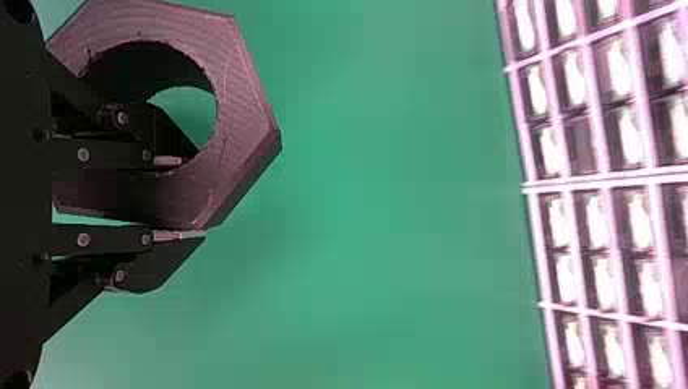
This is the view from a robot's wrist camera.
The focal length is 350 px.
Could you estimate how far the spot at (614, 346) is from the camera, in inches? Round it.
Approx. 17 in.
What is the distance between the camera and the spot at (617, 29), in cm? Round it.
Approx. 37 cm.
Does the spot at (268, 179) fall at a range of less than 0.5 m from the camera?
Yes.
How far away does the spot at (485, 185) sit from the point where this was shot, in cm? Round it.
Approx. 43 cm.
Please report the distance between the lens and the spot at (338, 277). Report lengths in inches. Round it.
Approx. 11 in.
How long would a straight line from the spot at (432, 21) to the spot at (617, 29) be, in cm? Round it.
Approx. 20 cm.
